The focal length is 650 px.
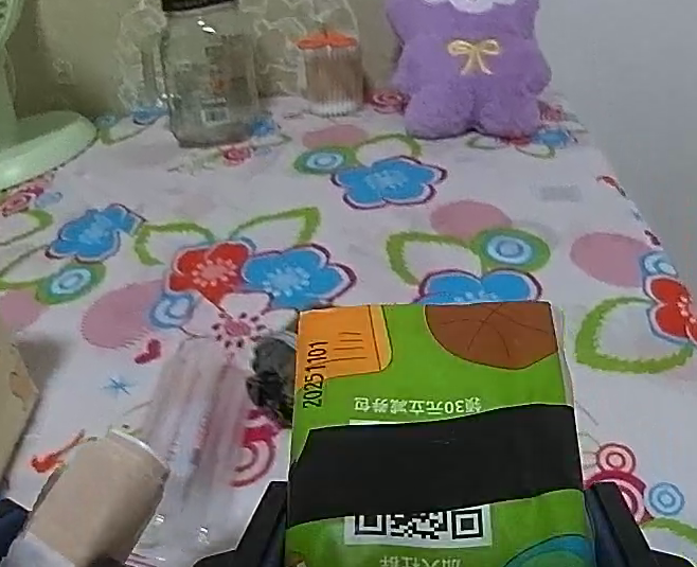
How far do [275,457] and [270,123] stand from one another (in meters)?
0.42

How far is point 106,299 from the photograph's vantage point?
1.247 feet

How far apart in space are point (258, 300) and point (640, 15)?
526 mm

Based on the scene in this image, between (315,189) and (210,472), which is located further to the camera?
(315,189)

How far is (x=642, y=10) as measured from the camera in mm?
608

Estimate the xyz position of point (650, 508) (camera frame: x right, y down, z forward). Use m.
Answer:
(0.116, 0.087, 0.223)

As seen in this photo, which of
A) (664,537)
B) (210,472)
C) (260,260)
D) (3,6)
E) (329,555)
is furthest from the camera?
(3,6)

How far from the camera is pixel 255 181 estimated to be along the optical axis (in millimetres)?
498

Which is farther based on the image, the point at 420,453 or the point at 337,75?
the point at 337,75

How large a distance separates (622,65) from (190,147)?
1.506 ft

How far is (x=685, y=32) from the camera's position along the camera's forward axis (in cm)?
61.3

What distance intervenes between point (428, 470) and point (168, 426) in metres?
0.18

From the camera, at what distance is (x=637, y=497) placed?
22.8 centimetres

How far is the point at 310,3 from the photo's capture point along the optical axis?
63.6cm

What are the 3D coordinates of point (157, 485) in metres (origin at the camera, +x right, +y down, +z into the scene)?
(-0.046, 0.046, 0.144)

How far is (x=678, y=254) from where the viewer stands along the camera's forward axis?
76.6 cm

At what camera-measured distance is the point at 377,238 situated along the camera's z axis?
0.41m
